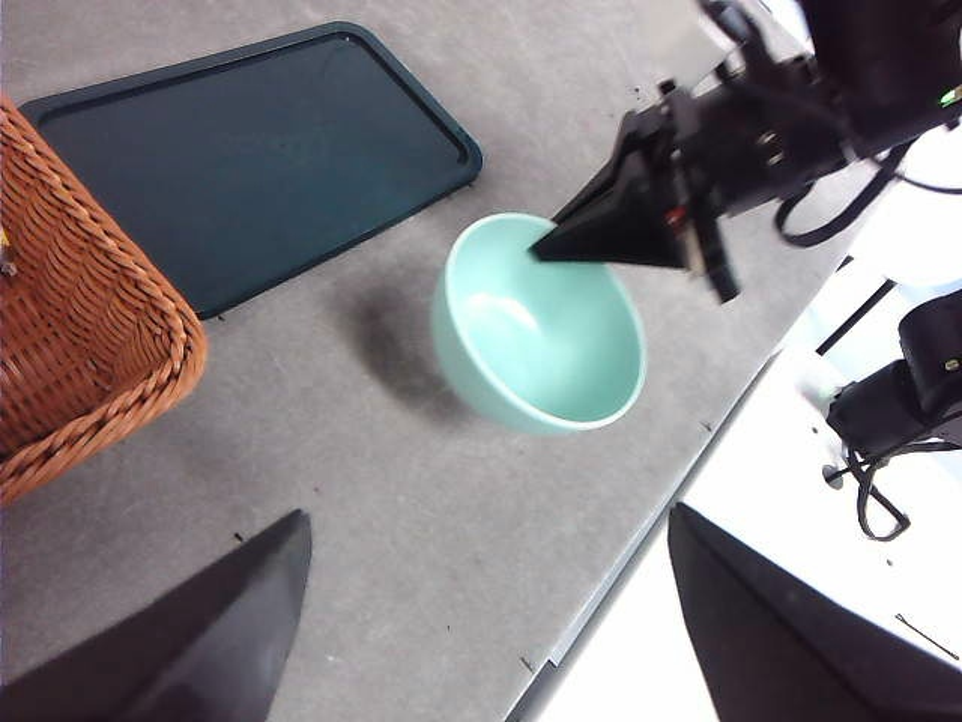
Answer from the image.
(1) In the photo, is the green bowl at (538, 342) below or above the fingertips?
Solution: above
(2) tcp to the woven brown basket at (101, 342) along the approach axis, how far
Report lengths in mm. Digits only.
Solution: 202
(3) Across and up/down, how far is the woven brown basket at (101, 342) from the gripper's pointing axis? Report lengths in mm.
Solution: left 186 / down 34
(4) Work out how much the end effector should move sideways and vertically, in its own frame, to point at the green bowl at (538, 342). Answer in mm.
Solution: right 28 / down 65
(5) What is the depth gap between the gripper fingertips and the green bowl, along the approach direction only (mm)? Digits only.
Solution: 293
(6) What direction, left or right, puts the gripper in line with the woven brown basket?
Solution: left
